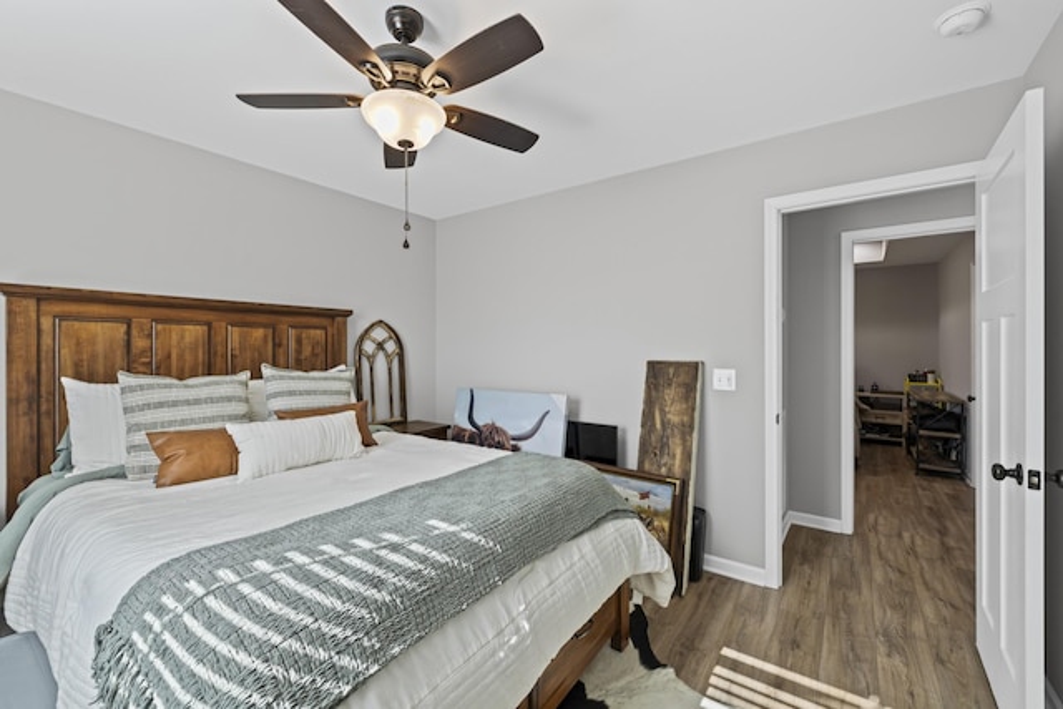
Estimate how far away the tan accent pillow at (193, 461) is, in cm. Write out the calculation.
Edge pixels: (157, 459), (236, 446)
True span ≈ 33.5 cm
Span in the image = √((236 - 157)² + (459 - 446)²) = 80 px
Focal length ≈ 470 px
Depth = focal length × true span / span in the image = 470 × 33.5 / 80 = 196.8 cm
